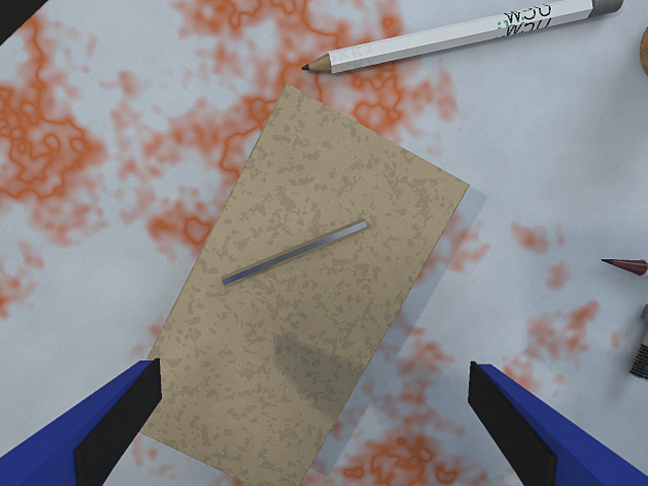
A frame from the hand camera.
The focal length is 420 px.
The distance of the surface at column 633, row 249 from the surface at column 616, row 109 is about 70 millimeters.
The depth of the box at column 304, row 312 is 173 millimeters.
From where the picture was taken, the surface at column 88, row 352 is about 208 millimeters away.
